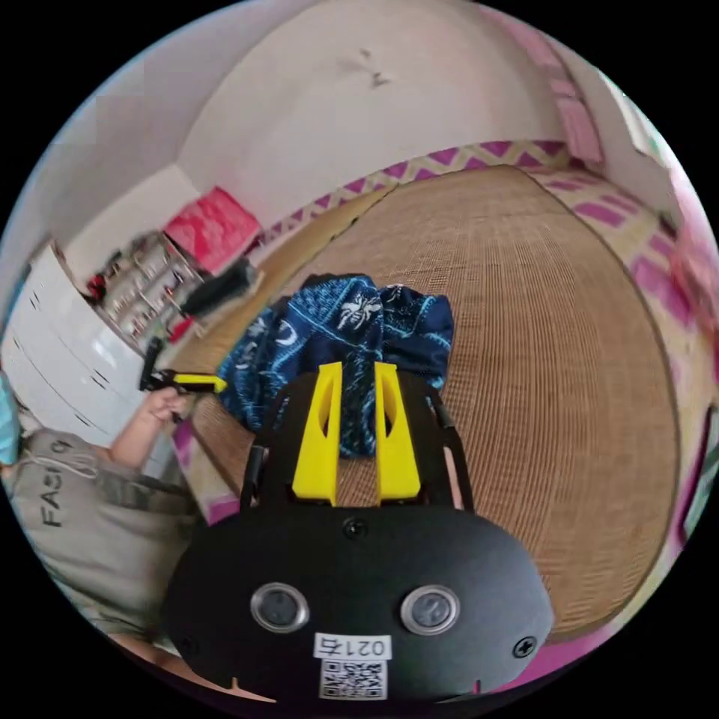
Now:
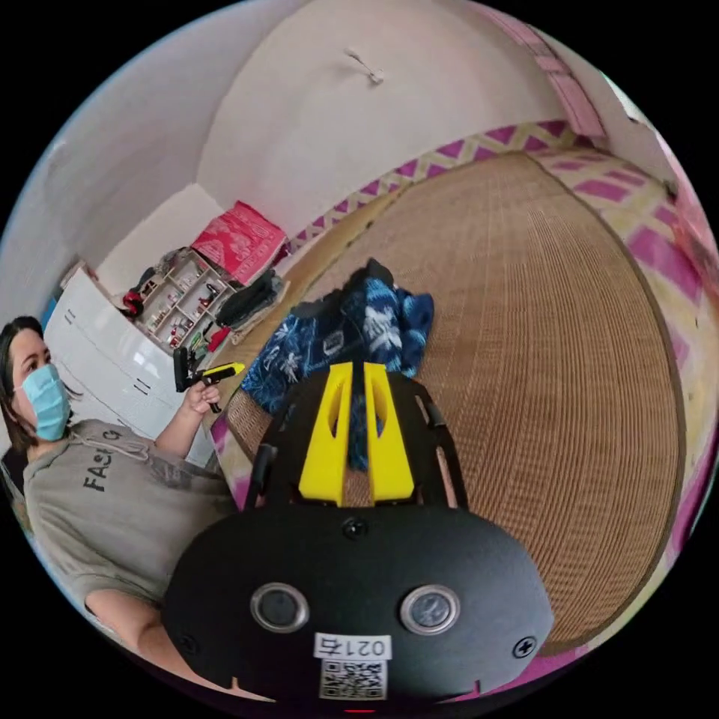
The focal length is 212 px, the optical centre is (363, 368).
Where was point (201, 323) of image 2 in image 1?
[163, 312]
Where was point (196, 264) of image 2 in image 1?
[165, 250]
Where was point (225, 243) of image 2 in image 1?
[197, 229]
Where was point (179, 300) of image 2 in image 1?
[143, 287]
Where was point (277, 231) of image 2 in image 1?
[252, 221]
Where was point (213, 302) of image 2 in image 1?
[178, 291]
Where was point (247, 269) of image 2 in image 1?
[217, 257]
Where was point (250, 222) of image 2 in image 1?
[225, 209]
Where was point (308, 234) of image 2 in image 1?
[284, 226]
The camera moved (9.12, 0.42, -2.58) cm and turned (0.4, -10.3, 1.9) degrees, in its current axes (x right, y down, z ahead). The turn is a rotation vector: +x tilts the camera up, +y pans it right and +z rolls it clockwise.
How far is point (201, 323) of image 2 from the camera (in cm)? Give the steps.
Same point in image 1: (163, 312)
Lens distortion: too large to triangulate
Depth by eye ≈ 339.6 cm
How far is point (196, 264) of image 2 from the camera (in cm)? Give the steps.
Same point in image 1: (165, 250)
Lens distortion: too large to triangulate
Depth by eye ≈ 304.8 cm
